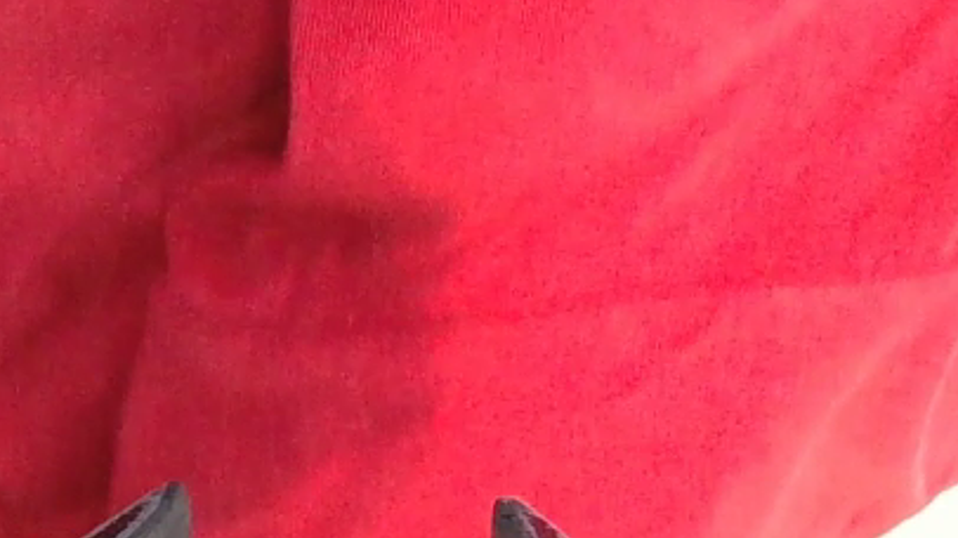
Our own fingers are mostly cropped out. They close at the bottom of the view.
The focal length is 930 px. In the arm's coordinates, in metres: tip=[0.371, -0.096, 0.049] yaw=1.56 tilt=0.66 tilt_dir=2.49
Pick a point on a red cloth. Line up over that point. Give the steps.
Red cloth: pixel (664, 189)
Spot straight below the gripper: (284, 455)
Offset right in the picture ≈ 0.081 m
Offset up in the picture ≈ 0.045 m
Picture right, in the arm's axes = (cos(yaw), sin(yaw)) = (cos(1.56), sin(1.56)) = (0.011, 1.000)
Picture up, in the arm's axes = (-sin(yaw), cos(yaw)) = (-1.000, 0.011)
Move = offset right × picture right + offset up × picture up = 0.081 × (0.011, 1.000) + 0.045 × (-1.000, 0.011) = (-0.044, 0.081) m
Goal = tip + move = (0.371, -0.096) + (-0.044, 0.081) = (0.327, -0.015) m
Length of the move = √((-0.044)² + 0.081²) = 0.092 m
Already lined up (within 0.02 m)? 0.092 ≥ 0.02, so no
